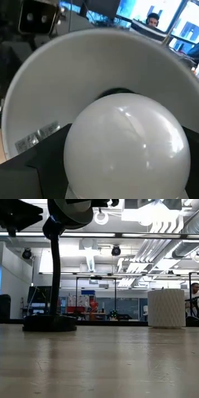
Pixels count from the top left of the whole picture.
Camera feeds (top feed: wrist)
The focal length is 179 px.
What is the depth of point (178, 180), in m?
0.07
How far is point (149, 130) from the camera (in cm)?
7.1
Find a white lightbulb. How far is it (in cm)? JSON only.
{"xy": [125, 138], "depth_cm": 6.9}
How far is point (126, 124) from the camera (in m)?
0.07
